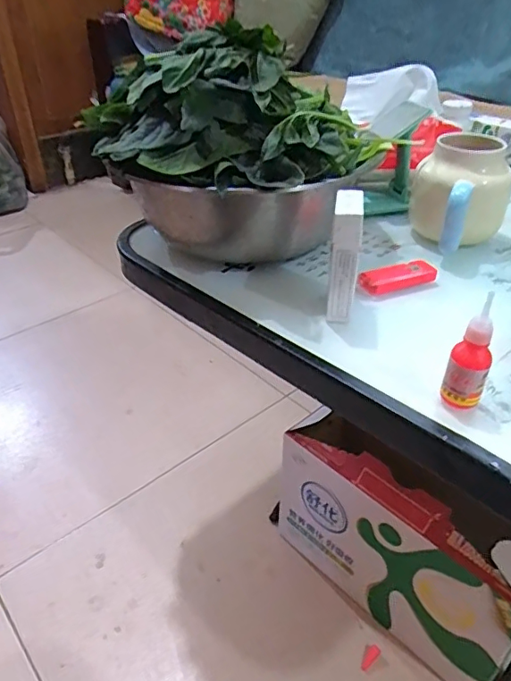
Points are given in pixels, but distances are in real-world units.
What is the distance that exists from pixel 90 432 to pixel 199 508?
0.947 ft

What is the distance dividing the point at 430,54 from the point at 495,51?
0.632 feet

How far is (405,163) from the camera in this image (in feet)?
2.128

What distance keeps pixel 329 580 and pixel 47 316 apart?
994mm

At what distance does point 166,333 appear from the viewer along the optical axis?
1287 mm

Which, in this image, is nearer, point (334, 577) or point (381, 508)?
point (381, 508)

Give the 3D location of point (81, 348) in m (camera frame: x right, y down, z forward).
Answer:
(-0.413, 0.020, 1.244)

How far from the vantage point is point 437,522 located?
0.563 metres

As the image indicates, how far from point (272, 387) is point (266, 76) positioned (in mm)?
724

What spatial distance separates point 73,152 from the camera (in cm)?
217.3

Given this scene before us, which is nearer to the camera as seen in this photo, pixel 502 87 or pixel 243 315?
pixel 243 315

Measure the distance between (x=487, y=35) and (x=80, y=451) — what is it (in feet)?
4.967

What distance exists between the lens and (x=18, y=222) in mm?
1831

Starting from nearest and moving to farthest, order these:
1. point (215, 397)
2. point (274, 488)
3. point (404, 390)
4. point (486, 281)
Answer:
point (404, 390) < point (486, 281) < point (274, 488) < point (215, 397)

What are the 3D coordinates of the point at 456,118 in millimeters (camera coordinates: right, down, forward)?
(282, -312, 735)

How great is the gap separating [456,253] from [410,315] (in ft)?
0.469

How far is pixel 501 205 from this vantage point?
22.07 inches

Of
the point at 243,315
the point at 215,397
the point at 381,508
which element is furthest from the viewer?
the point at 215,397

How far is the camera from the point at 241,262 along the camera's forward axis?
21.09 inches

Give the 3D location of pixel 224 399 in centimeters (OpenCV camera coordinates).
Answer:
(-6.4, 12.2, 109.3)

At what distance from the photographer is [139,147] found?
1.466ft

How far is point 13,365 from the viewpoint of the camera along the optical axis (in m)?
1.192

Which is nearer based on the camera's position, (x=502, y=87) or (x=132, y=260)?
(x=132, y=260)
